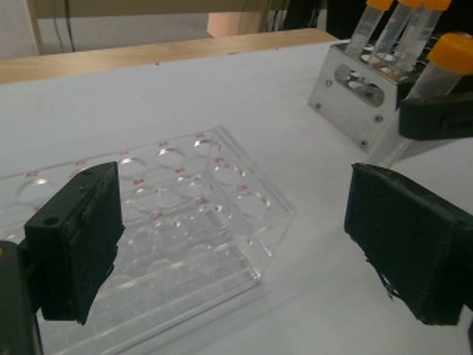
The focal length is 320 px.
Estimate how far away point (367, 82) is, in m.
0.311
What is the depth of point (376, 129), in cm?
31.4
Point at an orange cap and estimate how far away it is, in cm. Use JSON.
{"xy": [458, 52], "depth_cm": 15.0}
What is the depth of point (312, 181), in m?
0.290
